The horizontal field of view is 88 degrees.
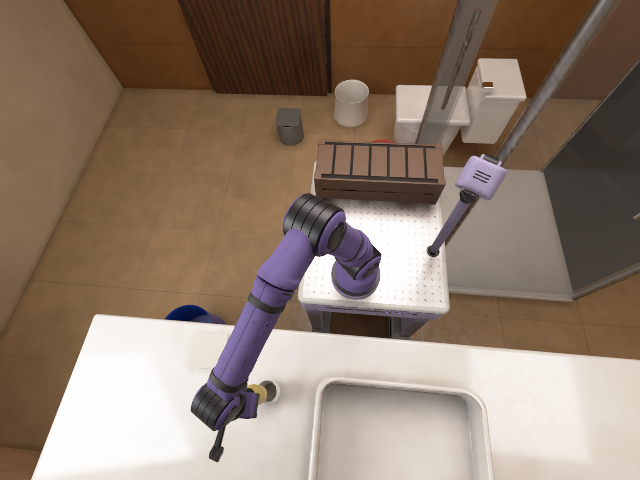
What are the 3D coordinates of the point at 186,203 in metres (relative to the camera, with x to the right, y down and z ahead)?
(-1.061, -0.290, 2.635)

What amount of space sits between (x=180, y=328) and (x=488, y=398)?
1137 mm

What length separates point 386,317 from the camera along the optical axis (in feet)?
7.115

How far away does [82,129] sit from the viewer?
280.7cm

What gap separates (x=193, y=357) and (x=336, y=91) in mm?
2349

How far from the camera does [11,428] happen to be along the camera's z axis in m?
1.988

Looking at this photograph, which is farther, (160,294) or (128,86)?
(128,86)

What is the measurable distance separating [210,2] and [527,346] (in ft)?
10.473

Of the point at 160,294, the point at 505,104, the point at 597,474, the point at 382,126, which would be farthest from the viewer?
the point at 382,126

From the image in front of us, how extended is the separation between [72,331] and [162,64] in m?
2.336

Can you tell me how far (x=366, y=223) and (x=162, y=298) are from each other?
1641 mm

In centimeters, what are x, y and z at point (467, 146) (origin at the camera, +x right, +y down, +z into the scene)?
(122.3, -77.5, 274.8)

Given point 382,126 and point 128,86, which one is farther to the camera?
point 128,86

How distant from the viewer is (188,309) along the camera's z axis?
2.029 metres

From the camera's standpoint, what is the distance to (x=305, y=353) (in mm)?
1215

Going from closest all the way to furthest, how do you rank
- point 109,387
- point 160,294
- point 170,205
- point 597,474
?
point 597,474, point 109,387, point 160,294, point 170,205

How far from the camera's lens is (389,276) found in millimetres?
1297

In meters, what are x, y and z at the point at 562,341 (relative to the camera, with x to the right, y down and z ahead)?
(1.502, 0.629, 2.053)

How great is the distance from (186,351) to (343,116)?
88.88 inches

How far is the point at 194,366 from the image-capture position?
1.207 m

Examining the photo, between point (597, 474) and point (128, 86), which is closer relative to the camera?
point (597, 474)

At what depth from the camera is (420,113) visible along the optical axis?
7.426ft

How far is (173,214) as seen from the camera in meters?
2.596
